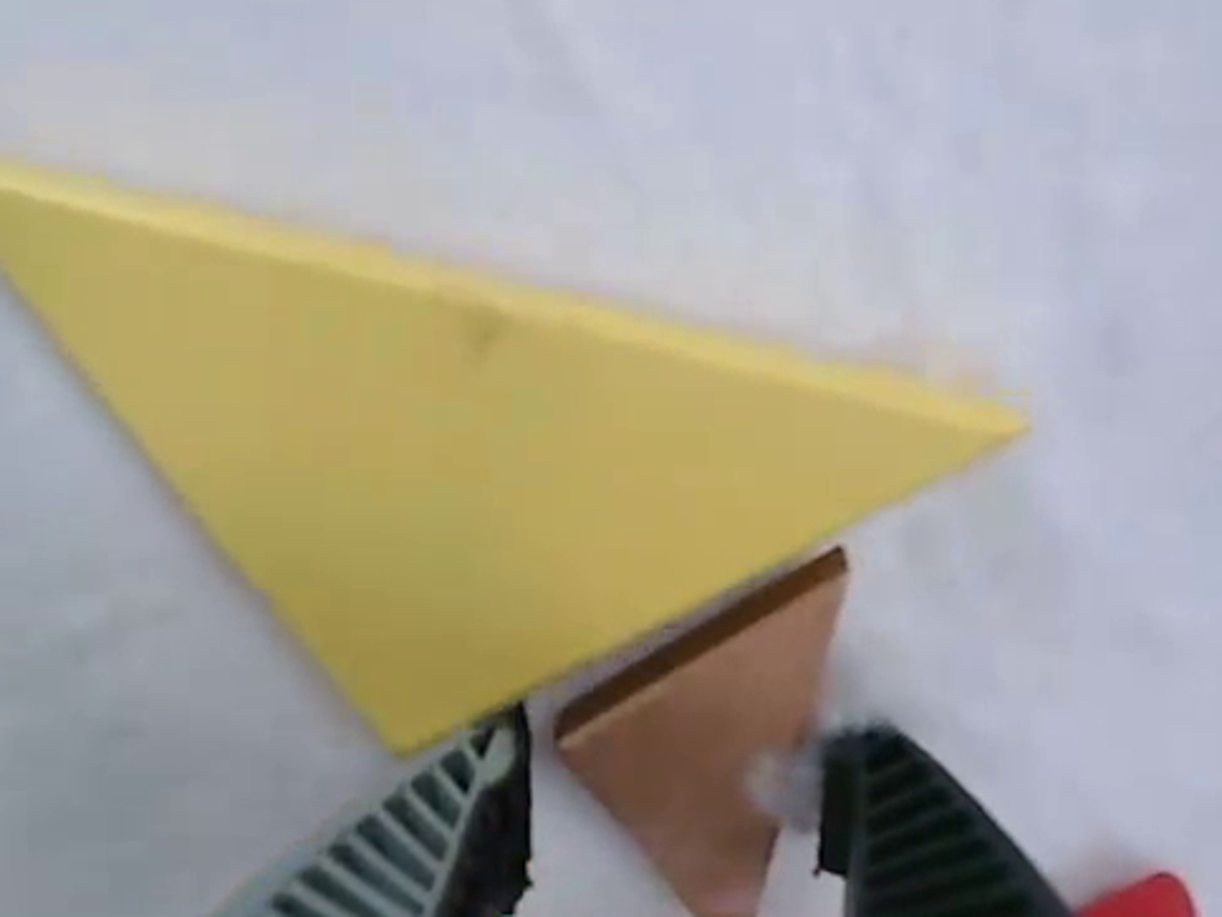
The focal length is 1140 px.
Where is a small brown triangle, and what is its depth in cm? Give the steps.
Pixel: (705, 741)
Endpoints: (587, 697), (785, 757)
Span in pixels = √((785 − 587)² + (757 − 697)²) = 207 px
Actual span ≈ 2.3 cm
Depth = focal length × actual span / span in pixels = 1140 × 2.3 / 207 = 12.7 cm
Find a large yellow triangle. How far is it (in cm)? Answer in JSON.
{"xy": [443, 486], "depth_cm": 11.0}
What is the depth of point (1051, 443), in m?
0.109
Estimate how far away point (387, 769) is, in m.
0.127
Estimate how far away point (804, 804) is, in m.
0.126
